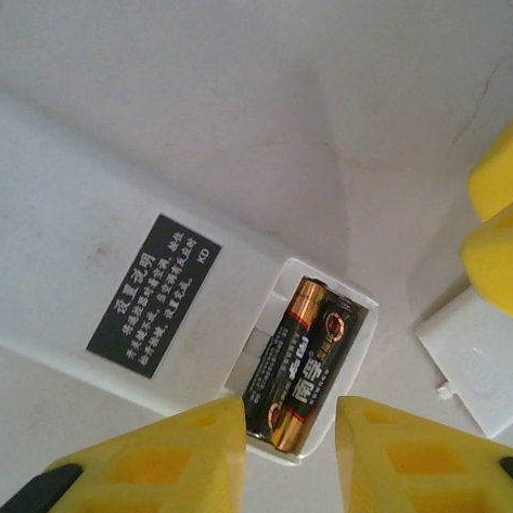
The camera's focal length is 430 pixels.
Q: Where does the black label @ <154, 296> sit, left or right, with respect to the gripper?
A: left
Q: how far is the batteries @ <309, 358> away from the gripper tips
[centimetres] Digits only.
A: 2.6
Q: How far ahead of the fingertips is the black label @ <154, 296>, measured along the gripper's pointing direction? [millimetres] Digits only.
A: 21
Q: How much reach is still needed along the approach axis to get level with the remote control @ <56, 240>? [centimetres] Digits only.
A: 2.1
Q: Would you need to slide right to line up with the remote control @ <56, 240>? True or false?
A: false
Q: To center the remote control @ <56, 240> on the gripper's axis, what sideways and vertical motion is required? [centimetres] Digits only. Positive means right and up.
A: -5.5, 3.3
